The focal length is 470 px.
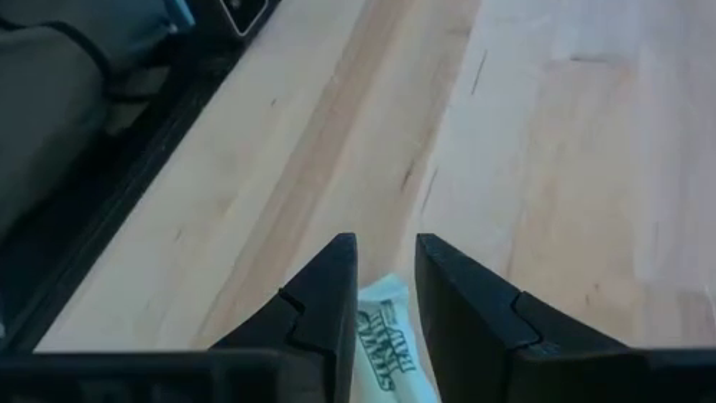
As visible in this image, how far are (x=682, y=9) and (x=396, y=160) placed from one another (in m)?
0.19

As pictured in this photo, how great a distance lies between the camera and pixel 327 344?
0.06 m

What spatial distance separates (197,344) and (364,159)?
11.2 cm

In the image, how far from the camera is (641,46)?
9.65 inches

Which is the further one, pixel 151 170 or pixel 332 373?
pixel 151 170

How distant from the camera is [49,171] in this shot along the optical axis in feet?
1.54

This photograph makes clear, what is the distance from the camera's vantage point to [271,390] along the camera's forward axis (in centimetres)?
3.6

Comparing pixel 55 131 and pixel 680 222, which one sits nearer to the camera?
pixel 680 222

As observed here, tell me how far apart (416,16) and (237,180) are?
156 mm

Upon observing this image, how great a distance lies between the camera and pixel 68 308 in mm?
210

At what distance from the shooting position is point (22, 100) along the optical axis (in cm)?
44.8

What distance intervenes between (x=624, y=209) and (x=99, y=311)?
228 mm

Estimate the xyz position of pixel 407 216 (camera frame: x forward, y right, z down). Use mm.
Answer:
(209, 22, 6)

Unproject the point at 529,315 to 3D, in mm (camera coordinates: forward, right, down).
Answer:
(69, 25, 16)

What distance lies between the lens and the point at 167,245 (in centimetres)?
22.1

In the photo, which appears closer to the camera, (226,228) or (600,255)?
(600,255)

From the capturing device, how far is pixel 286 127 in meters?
0.25
